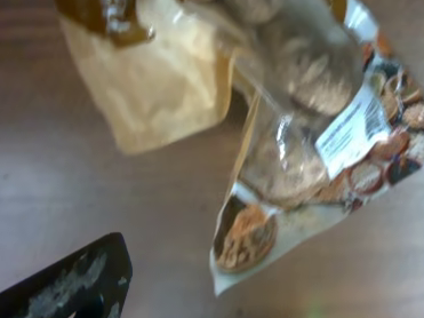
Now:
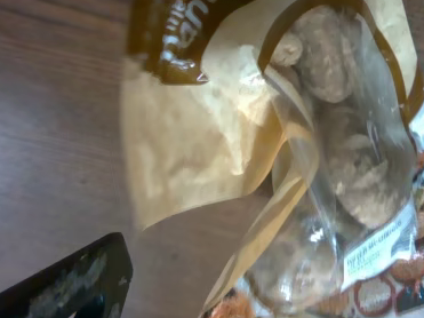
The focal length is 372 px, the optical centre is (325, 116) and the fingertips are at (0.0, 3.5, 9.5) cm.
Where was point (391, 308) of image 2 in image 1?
[383, 182]
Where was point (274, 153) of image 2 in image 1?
[229, 79]
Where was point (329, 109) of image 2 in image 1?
[264, 27]
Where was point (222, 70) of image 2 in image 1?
[155, 19]
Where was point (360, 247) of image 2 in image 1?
[326, 132]
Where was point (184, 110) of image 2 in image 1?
[145, 65]
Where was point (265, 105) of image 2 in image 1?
[209, 41]
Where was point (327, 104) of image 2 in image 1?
[262, 24]
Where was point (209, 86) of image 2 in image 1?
[157, 40]
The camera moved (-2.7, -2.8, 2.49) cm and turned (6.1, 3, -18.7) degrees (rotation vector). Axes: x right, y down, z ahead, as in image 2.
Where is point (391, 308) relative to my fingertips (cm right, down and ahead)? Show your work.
Match in image 1: (383, 182)
Lens distortion: small
With the camera's turn undone = (383, 182) rotated by (-6.1, -3, 18.7) degrees = (334, 235)
Parallax in y = 235 - 308 = -73 px
Pixels from centre = 235 - 116 = 119 px
Depth = (focal length · move down - pixels from centre · move ahead) / parallax = (372 · (-2.8) - 119 · 2.49) / (-73) = (-1041.6 - 296.31) / (-73) = -1337.91 / (-73) = 18.3 cm
Right of the camera = (x - centre x) · depth / focal length = (391 - 325) · 18.3 / 372 = 3.2 cm
Down from the camera = (y - centre y) · depth / focal length = (308 - 116) · 18.3 / 372 = 9.4 cm
Offset = (right, down, depth) - fingertips = (3.2, 9.4, 18.3) - (0.0, 3.5, 9.5) = (3.2, 5.9, 8.8) cm
Between the fingers? no
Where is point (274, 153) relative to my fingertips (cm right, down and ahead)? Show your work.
Match in image 1: (229, 79)
Lens distortion: small
With the camera's turn undone = (229, 79) rotated by (-6.1, -3, 18.7) degrees = (220, 86)
Parallax in y = 86 - 153 = -67 px
Pixels from centre = 86 - 116 = -30 px
Depth = (focal length · move down - pixels from centre · move ahead) / parallax = (372 · (-2.8) - (-30) · 2.49) / (-67) = (-1041.6 - (-74.7)) / (-67) = -966.9 / (-67) = 14.4 cm
Right of the camera = (x - centre x) · depth / focal length = (274 - 325) · 14.4 / 372 = -2.0 cm
Down from the camera = (y - centre y) · depth / focal length = (153 - 116) · 14.4 / 372 = 1.4 cm
Offset = (right, down, depth) - fingertips = (-2.0, 1.4, 14.4) - (0.0, 3.5, 9.5) = (-2.0, -2.1, 4.9) cm
Between the fingers? no
